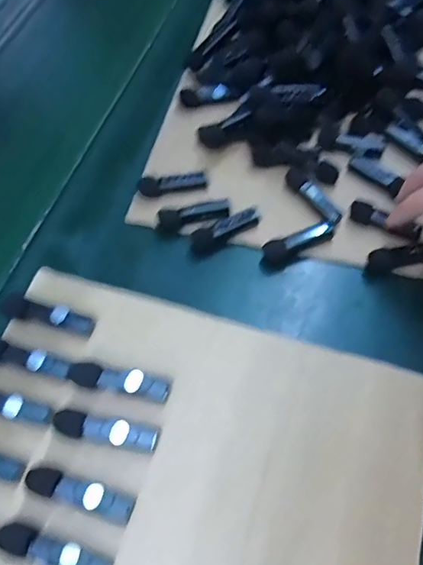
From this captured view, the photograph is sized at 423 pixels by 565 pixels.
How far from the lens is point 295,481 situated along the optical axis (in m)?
0.302

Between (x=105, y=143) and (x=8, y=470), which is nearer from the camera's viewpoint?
(x=8, y=470)

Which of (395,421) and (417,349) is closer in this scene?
(395,421)

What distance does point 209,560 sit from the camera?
0.278 metres

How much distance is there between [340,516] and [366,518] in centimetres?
1.5

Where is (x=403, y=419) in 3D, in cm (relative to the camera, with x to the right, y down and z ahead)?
(12.5, 8.9, 30.9)

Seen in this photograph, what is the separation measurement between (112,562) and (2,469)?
0.087 metres

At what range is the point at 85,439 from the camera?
0.986ft

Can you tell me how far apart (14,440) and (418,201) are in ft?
1.057

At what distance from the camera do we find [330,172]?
1.498 feet

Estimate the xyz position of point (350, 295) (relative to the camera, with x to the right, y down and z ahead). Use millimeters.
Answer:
(117, 11, 406)

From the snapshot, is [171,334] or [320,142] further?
[320,142]

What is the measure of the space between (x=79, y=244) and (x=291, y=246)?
0.596ft

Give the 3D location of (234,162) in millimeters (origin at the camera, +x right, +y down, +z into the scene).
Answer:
(22, -112, 469)

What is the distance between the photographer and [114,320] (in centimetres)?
34.6

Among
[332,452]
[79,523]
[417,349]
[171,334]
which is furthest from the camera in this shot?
[417,349]

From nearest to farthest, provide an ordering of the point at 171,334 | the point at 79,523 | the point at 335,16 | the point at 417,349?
the point at 79,523 → the point at 171,334 → the point at 417,349 → the point at 335,16

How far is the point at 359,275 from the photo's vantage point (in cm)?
41.5

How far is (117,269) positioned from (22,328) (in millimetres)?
100

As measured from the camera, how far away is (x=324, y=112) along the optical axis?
48.0cm

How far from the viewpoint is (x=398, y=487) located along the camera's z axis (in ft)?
0.956

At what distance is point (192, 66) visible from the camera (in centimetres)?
53.1

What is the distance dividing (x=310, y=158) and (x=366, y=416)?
0.248 meters
